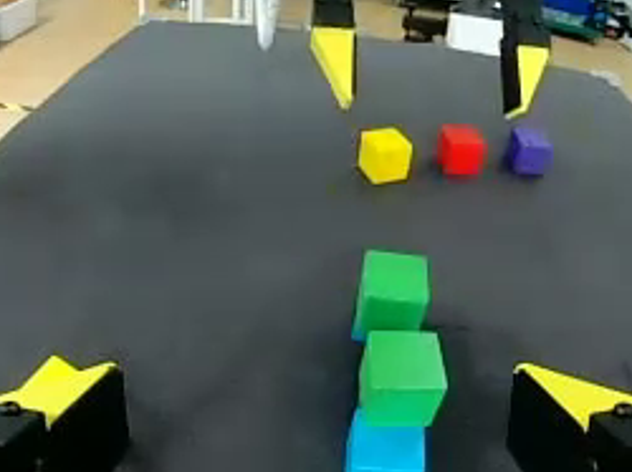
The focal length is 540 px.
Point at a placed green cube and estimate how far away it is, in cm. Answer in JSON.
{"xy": [390, 304], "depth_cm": 23.6}
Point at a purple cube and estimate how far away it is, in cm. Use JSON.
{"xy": [532, 147], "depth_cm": 43.6}
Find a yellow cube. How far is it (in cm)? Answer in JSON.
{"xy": [385, 147], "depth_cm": 40.9}
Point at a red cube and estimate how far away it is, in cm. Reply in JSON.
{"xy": [463, 147], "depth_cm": 42.6}
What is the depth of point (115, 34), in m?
2.849
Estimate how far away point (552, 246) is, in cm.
36.9
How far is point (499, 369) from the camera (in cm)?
27.3
